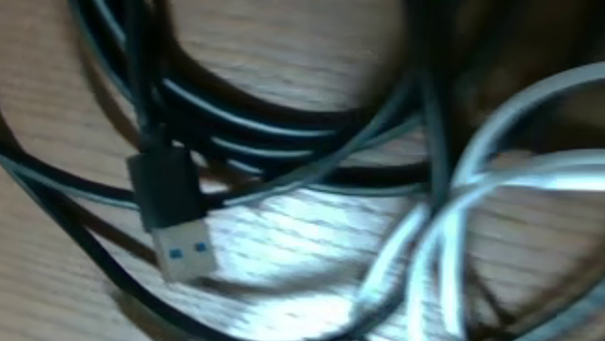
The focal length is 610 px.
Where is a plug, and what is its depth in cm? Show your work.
Pixel: (166, 189)
Edges: (157, 146), (190, 278)
Span in pixels = √((190 - 157)² + (278 - 146)²) = 136 px
Physical span ≈ 3.1 cm
Depth = focal length · physical span / span in pixels = 610 · 3.1 / 136 = 13.9 cm
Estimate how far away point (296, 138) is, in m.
0.143
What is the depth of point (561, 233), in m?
0.140
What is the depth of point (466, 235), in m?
0.145
